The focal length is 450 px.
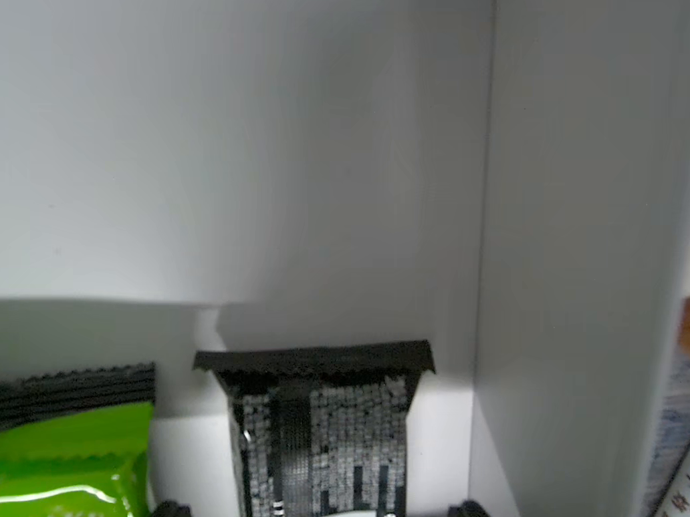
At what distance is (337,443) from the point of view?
0.10m

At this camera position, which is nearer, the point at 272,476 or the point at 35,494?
the point at 35,494

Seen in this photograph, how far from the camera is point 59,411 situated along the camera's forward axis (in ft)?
0.32

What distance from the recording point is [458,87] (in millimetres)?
97

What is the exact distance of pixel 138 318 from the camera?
104mm

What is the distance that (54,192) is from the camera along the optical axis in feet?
0.30

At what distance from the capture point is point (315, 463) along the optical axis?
10.3 centimetres

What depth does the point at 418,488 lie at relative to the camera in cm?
13.1

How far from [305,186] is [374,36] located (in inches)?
1.26

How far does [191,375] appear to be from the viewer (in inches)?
4.32

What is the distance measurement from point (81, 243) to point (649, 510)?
184mm

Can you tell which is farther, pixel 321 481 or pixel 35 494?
pixel 321 481

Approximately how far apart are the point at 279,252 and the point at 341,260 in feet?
0.05

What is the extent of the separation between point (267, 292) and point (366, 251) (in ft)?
0.08

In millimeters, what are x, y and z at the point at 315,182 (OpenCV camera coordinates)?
(-7, -16, 100)

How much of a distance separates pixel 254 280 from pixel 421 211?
0.04 metres

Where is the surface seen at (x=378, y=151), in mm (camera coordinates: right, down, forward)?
(7, -22, 99)

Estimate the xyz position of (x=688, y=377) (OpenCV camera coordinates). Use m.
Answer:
(0.100, 0.032, 0.133)

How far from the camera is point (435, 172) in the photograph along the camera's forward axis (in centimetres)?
10.2

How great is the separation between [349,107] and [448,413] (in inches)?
3.12
